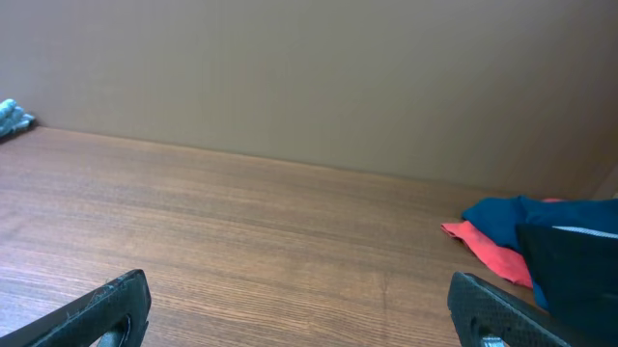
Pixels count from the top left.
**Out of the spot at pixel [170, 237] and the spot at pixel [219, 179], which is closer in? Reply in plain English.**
Between the spot at pixel [170, 237] and the spot at pixel [219, 179], the one that comes first in depth is the spot at pixel [170, 237].

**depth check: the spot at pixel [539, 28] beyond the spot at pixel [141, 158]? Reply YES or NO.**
NO.

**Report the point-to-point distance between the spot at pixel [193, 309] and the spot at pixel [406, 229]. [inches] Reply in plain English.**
In the real scene, the spot at pixel [193, 309] and the spot at pixel [406, 229] are separated by 11.9 inches, point to point.

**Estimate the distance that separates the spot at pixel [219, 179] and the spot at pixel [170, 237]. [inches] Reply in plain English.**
The spot at pixel [219, 179] and the spot at pixel [170, 237] sit about 6.4 inches from each other.

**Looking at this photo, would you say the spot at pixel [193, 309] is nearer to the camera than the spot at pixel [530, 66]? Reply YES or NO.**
YES.

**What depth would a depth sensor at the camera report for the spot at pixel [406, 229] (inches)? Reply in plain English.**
In this image, the depth of the spot at pixel [406, 229] is roughly 18.0 inches.

